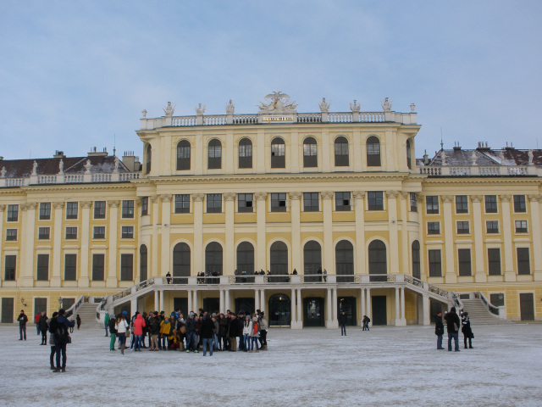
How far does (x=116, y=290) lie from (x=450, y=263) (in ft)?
93.7

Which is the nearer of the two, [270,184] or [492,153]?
[270,184]

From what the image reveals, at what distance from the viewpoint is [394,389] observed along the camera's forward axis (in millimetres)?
16531

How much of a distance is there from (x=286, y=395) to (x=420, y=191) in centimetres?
3948

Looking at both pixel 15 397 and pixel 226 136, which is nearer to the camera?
pixel 15 397

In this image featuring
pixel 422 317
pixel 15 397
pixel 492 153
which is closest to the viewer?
pixel 15 397

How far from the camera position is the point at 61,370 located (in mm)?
20328

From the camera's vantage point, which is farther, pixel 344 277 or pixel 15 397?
pixel 344 277

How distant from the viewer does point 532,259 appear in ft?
178

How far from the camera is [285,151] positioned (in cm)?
5262

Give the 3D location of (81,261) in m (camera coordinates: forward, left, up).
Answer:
(55.72, 16.55, -5.07)

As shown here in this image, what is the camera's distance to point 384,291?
167 feet

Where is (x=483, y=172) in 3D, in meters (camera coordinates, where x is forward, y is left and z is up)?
(55.38, -18.50, 2.69)

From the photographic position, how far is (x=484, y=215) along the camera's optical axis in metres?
54.7

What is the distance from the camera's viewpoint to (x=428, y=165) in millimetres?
57062

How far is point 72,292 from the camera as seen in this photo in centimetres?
5516

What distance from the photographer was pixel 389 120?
5312 centimetres

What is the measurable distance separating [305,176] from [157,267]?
14129mm

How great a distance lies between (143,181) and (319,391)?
3981 cm

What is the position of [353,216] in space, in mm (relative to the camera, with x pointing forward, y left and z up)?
(51719, -6700, -1065)

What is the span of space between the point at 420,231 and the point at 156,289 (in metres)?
22.5

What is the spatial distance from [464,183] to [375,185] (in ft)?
28.1

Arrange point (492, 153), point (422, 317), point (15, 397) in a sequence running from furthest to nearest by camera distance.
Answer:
point (492, 153) → point (422, 317) → point (15, 397)
